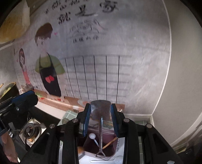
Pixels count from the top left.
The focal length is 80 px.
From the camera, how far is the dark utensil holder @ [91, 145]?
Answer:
19.8 cm
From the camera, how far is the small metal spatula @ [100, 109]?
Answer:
12.5 cm
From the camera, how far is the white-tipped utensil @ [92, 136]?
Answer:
21.4 cm
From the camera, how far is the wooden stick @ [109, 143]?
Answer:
19.2 cm
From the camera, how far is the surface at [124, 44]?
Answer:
20.3 cm
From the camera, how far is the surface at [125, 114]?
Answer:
33.7 cm
